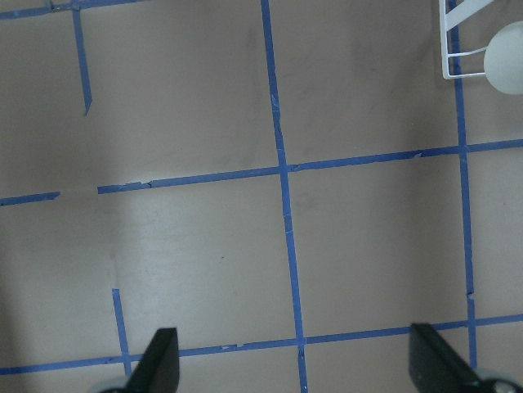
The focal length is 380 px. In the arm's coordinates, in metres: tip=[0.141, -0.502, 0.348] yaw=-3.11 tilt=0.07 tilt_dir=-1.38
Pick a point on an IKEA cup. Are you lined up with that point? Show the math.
IKEA cup: pixel (506, 53)
Spot straight below the gripper: (276, 229)
Error right in the image ≈ 0.235 m
Error up in the image ≈ 0.187 m
Image right, in the arm's axes = (cos(yaw), sin(yaw)) = (cos(-3.11), sin(-3.11)) = (-1.000, -0.032)
Image up, in the arm's axes = (-sin(yaw), cos(yaw)) = (0.032, -1.000)
Move = error right × image right + error up × image up = 0.235 × (-1.000, -0.032) + 0.187 × (0.032, -1.000) = (-0.229, -0.195) m
New position = tip + move = (0.141, -0.502) + (-0.229, -0.195) = (-0.088, -0.697) m
Length of the move = √((-0.229)² + (-0.195)²) = 0.301 m
Lined up (within 0.02 m)? 0.301 ≥ 0.02, so no
